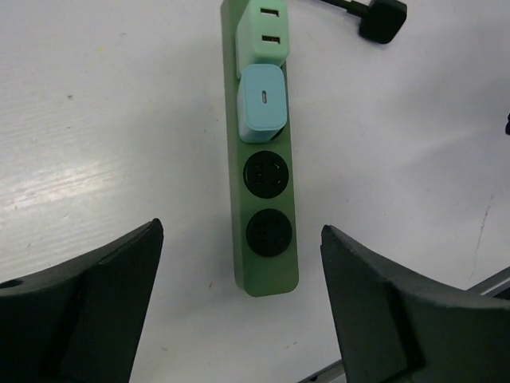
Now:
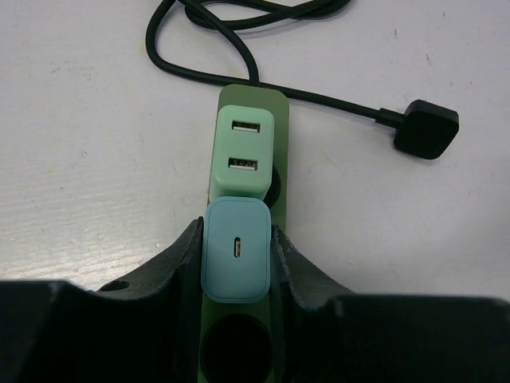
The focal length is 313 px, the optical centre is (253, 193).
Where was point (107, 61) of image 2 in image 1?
out of view
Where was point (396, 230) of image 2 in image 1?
[358, 97]
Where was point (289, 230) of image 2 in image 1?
[286, 96]
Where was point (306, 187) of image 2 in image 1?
[297, 64]
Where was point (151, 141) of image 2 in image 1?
[177, 25]
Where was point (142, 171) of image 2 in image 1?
[173, 51]
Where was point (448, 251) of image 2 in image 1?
[391, 111]
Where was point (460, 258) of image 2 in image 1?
[399, 116]
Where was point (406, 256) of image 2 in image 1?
[364, 115]
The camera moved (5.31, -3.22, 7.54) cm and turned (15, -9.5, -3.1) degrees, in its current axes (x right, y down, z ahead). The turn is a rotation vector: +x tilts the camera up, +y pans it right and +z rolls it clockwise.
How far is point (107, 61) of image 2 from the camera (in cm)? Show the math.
Same point in image 1: out of view, so can't triangulate
Depth ≈ 20.7 cm
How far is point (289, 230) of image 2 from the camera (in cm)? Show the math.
Same point in image 1: (286, 96)
Lens distortion: small
Without the rotation = (286, 96) rotated by (-15, 9.5, 3.1) degrees = (340, 183)
Parallax in x = 340 - 289 = 51 px
Pixels from centre = 340 - 253 = 87 px
Depth = (focal length · move right - pixels from centre · move ahead) / parallax = (313 · 5.31 - 87 · 7.54) / 51 = (1662.03 - 655.98) / 51 = 1006.05 / 51 = 19.7 cm
